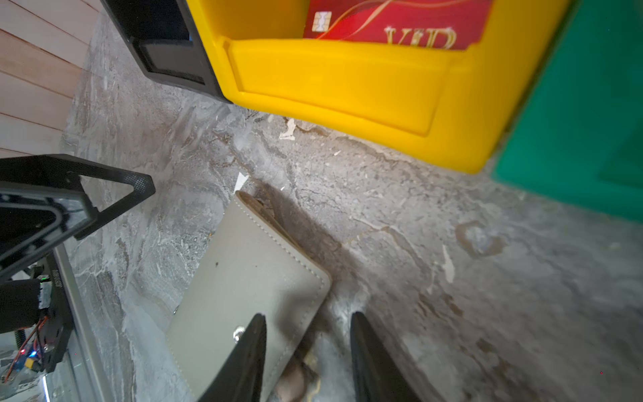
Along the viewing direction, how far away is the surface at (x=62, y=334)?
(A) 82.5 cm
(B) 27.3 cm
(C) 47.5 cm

B

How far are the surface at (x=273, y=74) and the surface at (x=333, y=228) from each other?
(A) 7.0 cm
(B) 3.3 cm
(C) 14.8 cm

A

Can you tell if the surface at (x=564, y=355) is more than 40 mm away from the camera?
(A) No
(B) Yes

B

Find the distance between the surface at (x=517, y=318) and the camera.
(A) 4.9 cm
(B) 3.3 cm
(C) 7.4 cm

C

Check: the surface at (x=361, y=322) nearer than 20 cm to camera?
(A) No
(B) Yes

B

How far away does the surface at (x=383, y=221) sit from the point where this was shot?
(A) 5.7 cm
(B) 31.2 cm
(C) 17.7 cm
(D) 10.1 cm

D

